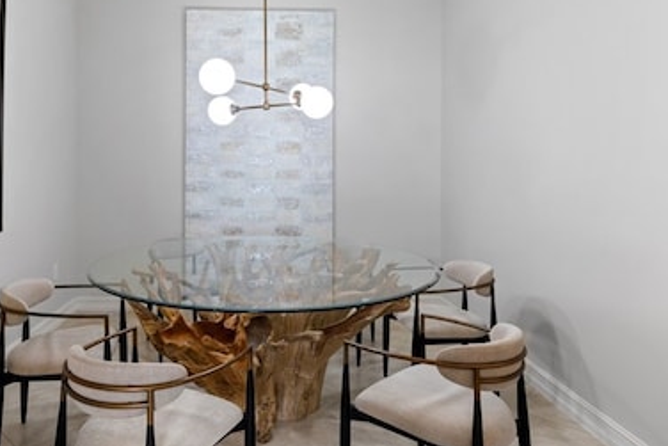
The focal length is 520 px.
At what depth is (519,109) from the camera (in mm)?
3104

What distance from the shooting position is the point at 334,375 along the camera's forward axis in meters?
3.02

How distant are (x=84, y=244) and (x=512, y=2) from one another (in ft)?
11.5

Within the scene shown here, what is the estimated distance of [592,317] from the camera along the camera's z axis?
255 cm

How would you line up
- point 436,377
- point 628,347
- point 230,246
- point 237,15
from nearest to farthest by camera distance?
point 436,377 → point 628,347 → point 230,246 → point 237,15

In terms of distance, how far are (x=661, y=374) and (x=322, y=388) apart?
1454 millimetres

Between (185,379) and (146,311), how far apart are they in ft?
3.03

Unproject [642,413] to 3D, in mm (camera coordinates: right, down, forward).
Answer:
(1191, 736, 2279)

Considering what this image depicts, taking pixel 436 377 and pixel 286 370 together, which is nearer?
pixel 436 377

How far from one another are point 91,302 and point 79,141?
1295mm

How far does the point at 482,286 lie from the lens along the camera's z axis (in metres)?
2.53

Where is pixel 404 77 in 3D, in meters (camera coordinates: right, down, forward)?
(0.55, -1.19, 4.23)

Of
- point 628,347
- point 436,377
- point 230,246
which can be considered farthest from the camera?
point 230,246

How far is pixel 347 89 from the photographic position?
4164mm

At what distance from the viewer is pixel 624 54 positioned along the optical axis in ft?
7.40

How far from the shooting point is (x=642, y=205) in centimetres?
222

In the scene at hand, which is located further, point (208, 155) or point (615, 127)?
point (208, 155)

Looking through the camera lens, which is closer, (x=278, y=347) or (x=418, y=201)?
(x=278, y=347)

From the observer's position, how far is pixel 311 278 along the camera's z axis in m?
2.22

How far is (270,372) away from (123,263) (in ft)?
2.83

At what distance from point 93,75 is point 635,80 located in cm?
358

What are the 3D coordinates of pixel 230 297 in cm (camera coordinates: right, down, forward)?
(-38, 27, 186)

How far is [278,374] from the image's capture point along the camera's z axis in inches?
90.7
